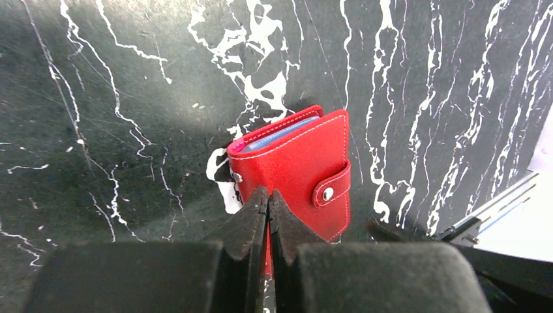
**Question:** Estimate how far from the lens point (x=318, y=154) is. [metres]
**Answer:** 0.173m

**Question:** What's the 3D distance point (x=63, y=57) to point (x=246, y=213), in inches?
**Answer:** 3.8in

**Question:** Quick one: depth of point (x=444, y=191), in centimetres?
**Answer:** 33.9cm

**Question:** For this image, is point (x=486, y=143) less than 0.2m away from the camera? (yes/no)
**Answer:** no

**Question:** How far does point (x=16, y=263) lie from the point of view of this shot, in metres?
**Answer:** 0.128m

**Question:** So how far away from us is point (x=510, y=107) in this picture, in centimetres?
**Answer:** 35.4cm

